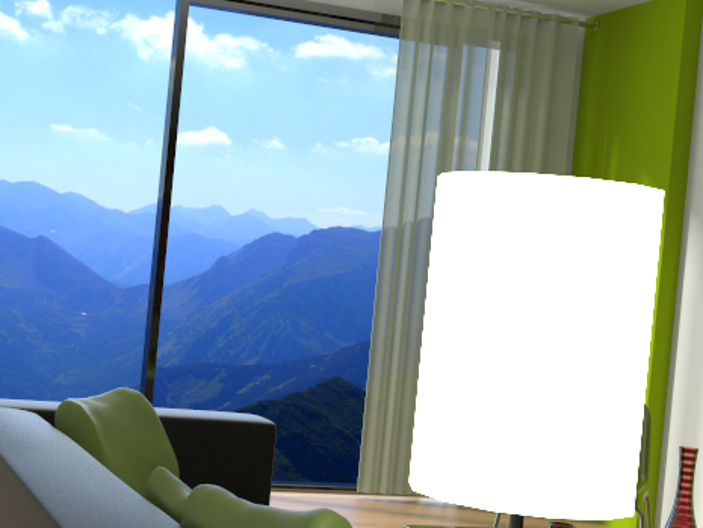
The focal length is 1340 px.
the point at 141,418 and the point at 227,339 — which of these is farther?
the point at 227,339

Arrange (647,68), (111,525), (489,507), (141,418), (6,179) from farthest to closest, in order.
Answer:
(6,179) → (647,68) → (141,418) → (111,525) → (489,507)

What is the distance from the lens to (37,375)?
40.8 feet

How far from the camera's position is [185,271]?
12.8 metres

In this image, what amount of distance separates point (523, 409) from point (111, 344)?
37.3 feet

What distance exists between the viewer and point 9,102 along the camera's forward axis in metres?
12.3

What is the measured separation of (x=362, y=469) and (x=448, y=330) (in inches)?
209

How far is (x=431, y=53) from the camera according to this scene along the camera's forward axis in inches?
273

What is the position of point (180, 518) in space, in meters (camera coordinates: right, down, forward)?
(-0.34, 0.51, 2.67)

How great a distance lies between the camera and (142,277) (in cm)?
1273

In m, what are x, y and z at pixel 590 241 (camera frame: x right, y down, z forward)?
(0.28, -0.03, 1.57)

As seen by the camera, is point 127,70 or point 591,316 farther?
point 127,70

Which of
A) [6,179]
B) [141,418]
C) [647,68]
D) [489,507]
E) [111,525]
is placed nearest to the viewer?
[489,507]

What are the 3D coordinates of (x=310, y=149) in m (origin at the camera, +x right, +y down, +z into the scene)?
(-0.40, -1.11, 12.93)

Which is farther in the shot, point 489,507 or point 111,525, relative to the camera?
point 111,525

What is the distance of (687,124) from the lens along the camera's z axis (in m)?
6.58

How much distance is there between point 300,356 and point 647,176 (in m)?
6.62

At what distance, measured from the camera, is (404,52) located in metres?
6.87

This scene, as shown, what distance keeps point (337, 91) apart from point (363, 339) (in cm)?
240

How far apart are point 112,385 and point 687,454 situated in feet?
31.7

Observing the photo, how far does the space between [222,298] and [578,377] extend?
1140 centimetres

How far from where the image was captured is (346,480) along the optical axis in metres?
12.9

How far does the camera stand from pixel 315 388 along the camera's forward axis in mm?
12901
